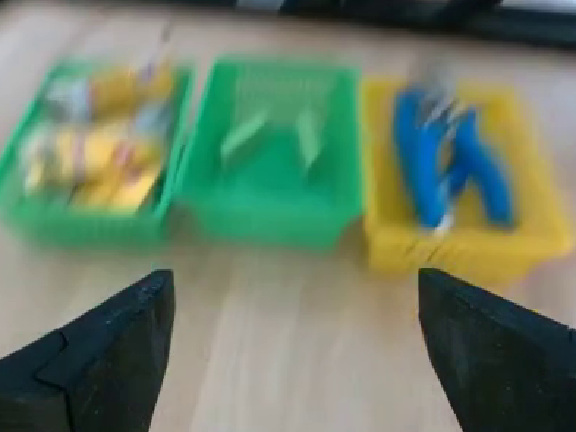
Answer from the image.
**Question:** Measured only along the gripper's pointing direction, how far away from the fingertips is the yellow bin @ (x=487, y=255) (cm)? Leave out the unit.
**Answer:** 15.1

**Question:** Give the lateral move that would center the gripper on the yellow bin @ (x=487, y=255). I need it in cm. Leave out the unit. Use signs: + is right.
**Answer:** +12.8

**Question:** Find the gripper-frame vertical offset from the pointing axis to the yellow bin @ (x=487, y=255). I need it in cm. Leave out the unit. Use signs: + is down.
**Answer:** +6.7

